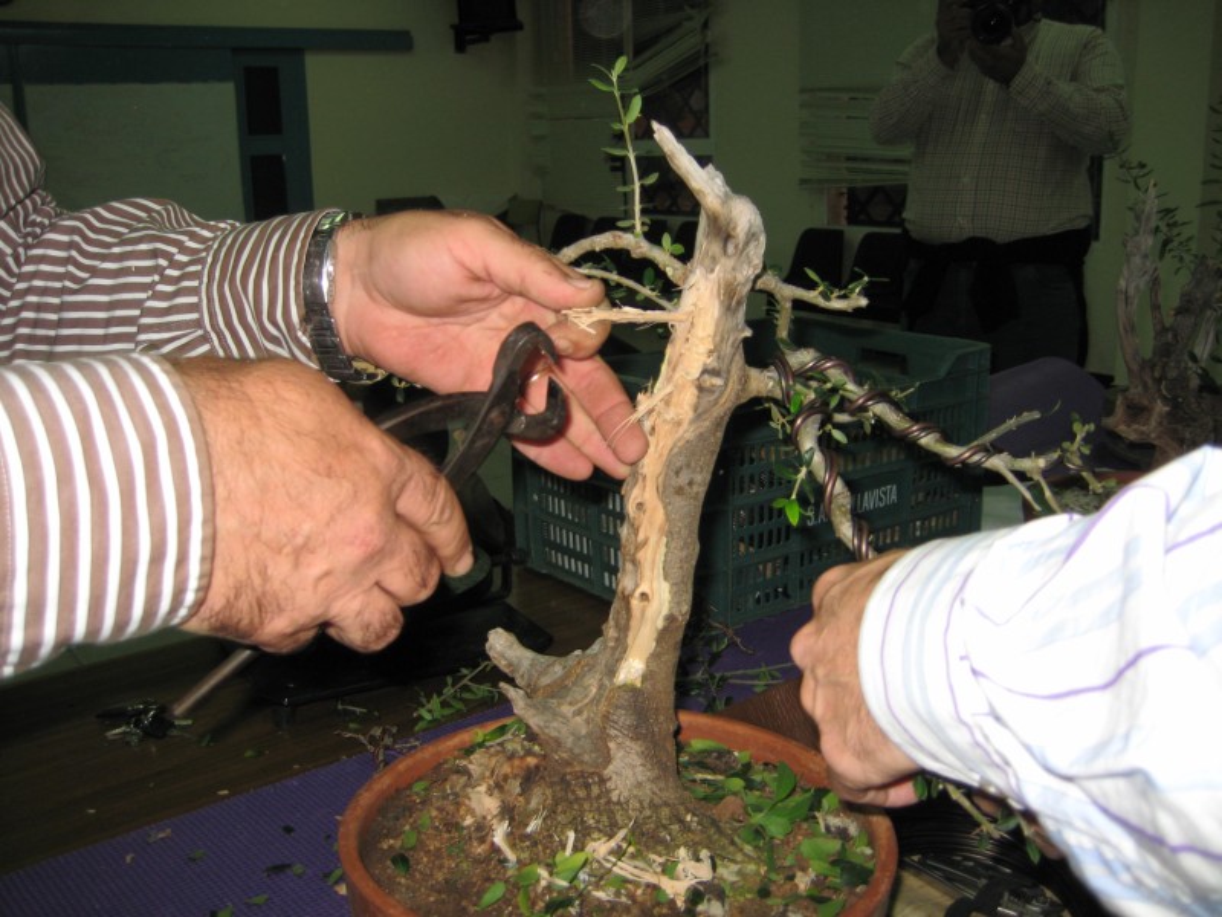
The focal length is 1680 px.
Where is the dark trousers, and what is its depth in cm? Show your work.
Pixel: (1002, 295)
Edge pixels: (905, 286), (1085, 303)
Size in the image = √((1085 − 905)² + (303 − 286)²) = 181 px
Physical size ≈ 33.1 cm
Distance = focal length × physical size ÷ size in the image = 1680 × 33.1 ÷ 181 = 307.2 cm
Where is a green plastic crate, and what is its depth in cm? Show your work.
Pixel: (752, 482)
Edge pixels: (527, 564), (986, 408)
Size in the image = √((986 − 527)² + (564 − 408)²) = 485 px
Physical size ≈ 59.0 cm
Distance = focal length × physical size ÷ size in the image = 1680 × 59.0 ÷ 485 = 204.4 cm
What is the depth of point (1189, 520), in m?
1.027
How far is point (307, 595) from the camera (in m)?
1.233
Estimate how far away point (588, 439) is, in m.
1.574
